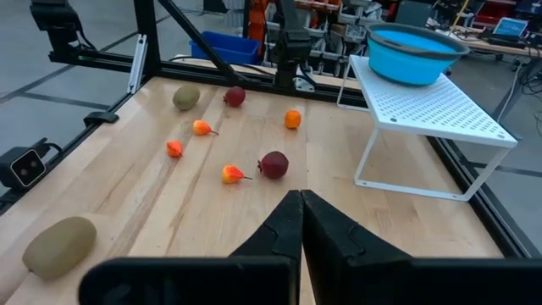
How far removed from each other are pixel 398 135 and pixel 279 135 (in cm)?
29.3

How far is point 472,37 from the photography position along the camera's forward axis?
2115 millimetres

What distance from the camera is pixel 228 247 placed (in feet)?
1.209

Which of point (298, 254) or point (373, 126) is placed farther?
point (373, 126)

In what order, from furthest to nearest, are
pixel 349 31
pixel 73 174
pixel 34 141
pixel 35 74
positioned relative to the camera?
pixel 35 74 > pixel 349 31 > pixel 34 141 > pixel 73 174

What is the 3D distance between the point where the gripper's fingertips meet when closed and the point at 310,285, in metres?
0.276

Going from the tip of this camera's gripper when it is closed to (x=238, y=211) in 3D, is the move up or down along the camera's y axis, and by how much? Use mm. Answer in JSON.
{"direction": "down", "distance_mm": 68}

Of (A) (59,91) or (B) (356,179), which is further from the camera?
(A) (59,91)

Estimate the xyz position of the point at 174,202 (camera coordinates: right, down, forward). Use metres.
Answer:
(-0.149, 0.073, 0.417)

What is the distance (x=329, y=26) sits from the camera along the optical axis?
2.155m

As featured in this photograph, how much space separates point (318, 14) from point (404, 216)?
2.048 m

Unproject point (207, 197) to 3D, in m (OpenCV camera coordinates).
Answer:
(-0.101, 0.068, 0.431)

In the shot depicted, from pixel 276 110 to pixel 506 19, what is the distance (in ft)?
8.118

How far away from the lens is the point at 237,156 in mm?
521

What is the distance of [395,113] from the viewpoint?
44.1cm

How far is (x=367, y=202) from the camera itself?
0.469m

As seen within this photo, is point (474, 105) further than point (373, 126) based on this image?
No

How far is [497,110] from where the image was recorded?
2672 mm

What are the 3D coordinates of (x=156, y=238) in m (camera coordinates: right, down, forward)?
(-0.156, 0.112, 0.365)

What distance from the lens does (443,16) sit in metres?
2.377

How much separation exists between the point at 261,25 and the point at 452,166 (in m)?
2.350

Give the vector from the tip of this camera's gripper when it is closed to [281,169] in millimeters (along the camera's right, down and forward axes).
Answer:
(5, 8, 358)

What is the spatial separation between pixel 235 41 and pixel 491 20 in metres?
3.278

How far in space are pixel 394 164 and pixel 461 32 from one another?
2.277 metres

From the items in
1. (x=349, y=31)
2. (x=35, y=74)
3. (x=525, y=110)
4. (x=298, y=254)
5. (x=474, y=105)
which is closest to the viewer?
(x=298, y=254)

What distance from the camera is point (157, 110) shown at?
61.1 cm

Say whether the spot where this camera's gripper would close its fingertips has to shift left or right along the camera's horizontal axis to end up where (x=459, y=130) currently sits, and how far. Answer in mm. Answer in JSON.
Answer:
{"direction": "right", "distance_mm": 281}
